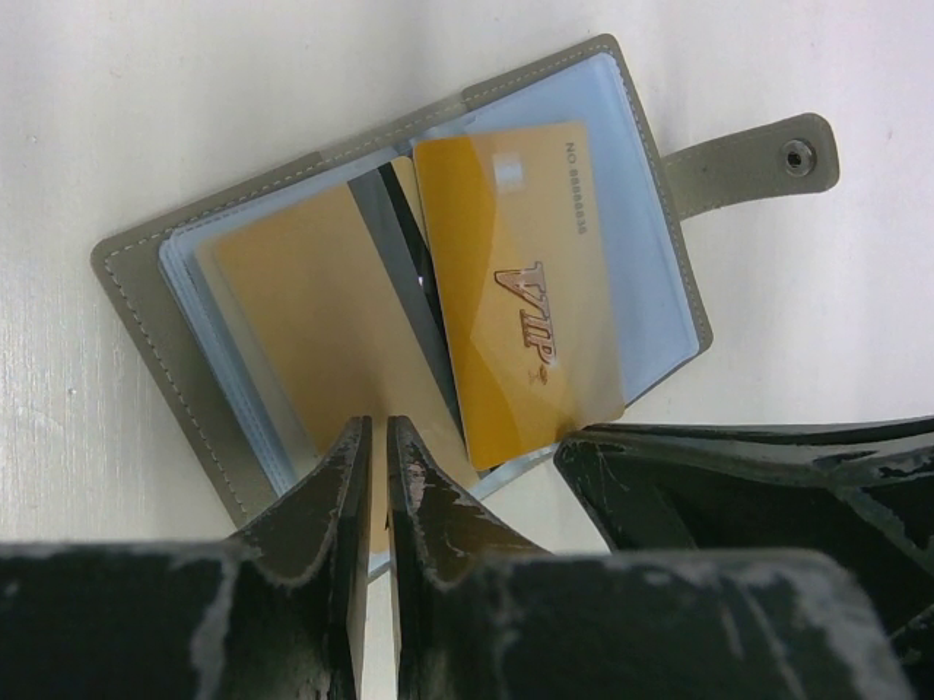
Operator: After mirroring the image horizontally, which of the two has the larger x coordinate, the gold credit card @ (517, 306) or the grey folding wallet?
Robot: the grey folding wallet
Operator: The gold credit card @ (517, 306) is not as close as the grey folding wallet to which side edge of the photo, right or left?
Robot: left
